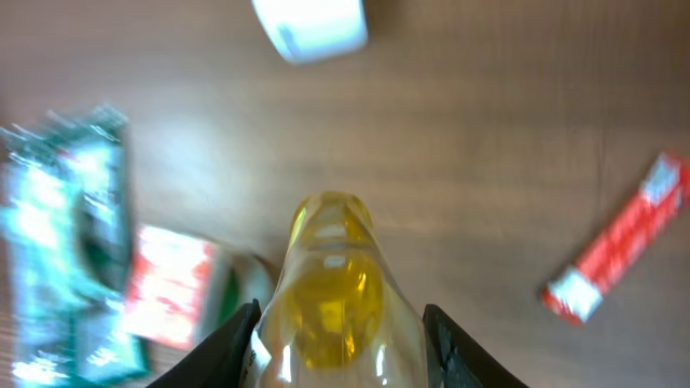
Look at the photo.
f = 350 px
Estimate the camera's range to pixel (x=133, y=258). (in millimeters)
361 millimeters from the camera.
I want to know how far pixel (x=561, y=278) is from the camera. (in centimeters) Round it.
Close to 29 centimeters.
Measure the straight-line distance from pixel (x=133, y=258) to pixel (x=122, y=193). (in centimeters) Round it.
7 centimeters
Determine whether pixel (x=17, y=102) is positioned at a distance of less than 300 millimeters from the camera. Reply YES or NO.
NO.
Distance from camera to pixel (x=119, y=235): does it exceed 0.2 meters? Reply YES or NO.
YES.
